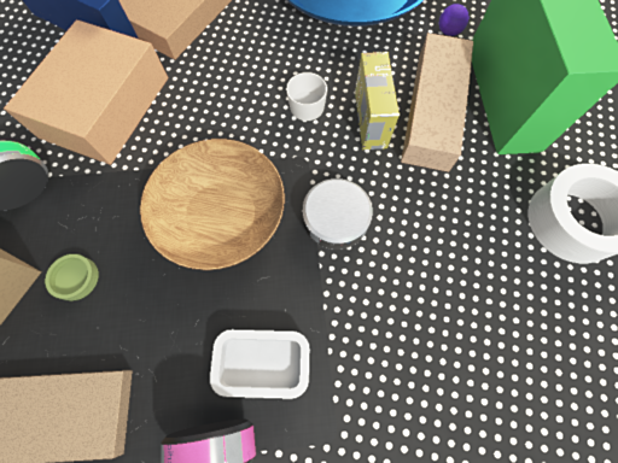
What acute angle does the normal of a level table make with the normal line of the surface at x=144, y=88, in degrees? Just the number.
90

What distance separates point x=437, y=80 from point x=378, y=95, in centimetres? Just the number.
10.7

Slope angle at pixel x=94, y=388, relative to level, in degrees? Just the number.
0

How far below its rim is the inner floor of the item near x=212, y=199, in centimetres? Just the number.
4.0

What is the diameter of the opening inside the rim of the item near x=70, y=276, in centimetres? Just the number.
4.5

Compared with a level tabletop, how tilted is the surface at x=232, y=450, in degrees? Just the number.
42

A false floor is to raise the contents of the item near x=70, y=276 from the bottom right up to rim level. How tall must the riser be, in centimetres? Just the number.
1.1

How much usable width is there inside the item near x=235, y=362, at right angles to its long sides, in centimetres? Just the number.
4.9

